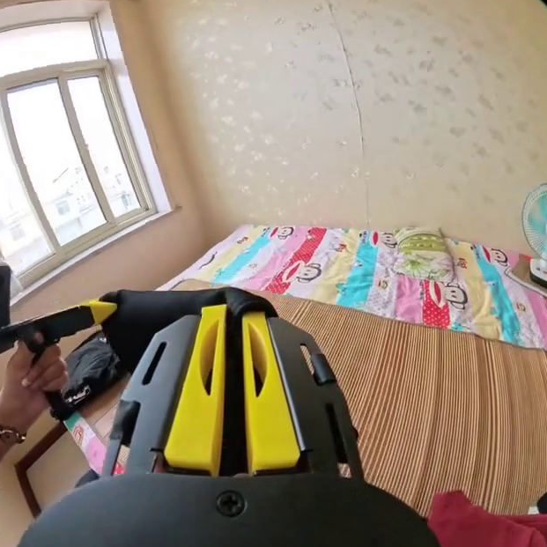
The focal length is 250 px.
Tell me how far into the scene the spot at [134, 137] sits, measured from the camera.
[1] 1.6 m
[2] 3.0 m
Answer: 1
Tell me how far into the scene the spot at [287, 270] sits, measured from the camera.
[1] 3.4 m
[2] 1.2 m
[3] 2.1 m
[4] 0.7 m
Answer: 2
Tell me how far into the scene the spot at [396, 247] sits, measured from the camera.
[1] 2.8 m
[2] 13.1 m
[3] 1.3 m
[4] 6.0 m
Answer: 3
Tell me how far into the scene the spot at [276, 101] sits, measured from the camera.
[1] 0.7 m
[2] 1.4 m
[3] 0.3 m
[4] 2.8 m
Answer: 2
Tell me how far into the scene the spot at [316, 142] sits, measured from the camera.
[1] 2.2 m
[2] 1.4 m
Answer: 2
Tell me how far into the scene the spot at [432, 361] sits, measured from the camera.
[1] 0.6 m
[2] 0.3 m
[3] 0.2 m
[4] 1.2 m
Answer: 1
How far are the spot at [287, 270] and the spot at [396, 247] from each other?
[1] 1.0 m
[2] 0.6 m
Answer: 2
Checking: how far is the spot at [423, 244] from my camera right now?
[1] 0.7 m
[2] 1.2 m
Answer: 2
